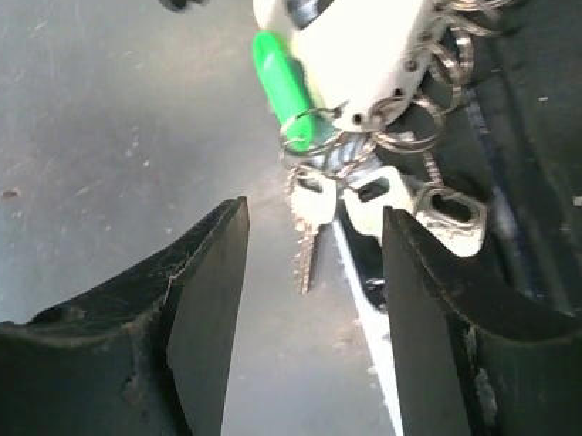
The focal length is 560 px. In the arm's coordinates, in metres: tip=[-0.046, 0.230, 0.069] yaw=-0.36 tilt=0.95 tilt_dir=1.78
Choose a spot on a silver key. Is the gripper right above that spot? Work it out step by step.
Silver key: pixel (382, 188)
Where the gripper would land: (402, 192)
Error right in the picture ≈ -0.009 m
Error up in the picture ≈ 0.000 m
Picture right, in the arm's axes = (cos(yaw), sin(yaw)) = (cos(-0.36), sin(-0.36)) = (0.936, -0.352)
Picture up, in the arm's axes = (-sin(yaw), cos(yaw)) = (0.352, 0.936)
Move = error right * picture right + error up * picture up = -0.009 * (0.936, -0.352) + 0.000 * (0.352, 0.936) = (-0.008, 0.003) m
Target = tip + move = (-0.046, 0.230) + (-0.008, 0.003) = (-0.054, 0.233) m
Length of the move = sqrt((-0.008)^2 + 0.003^2) = 0.009 m
Lined up (within 0.02 m)? 0.009 < 0.02, so yes
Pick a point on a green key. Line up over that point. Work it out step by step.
Green key: pixel (284, 88)
Where the gripper would land: (402, 192)
Error right in the picture ≈ -0.046 m
Error up in the picture ≈ 0.034 m
Picture right, in the arm's axes = (cos(yaw), sin(yaw)) = (cos(-0.36), sin(-0.36)) = (0.936, -0.352)
Picture up, in the arm's axes = (-sin(yaw), cos(yaw)) = (0.352, 0.936)
Move = error right * picture right + error up * picture up = -0.046 * (0.936, -0.352) + 0.034 * (0.352, 0.936) = (-0.031, 0.048) m
Target = tip + move = (-0.046, 0.230) + (-0.031, 0.048) = (-0.077, 0.278) m
Length of the move = sqrt((-0.031)^2 + 0.048^2) = 0.057 m
Already lined up (within 0.02 m)? 0.057 >= 0.02, so no
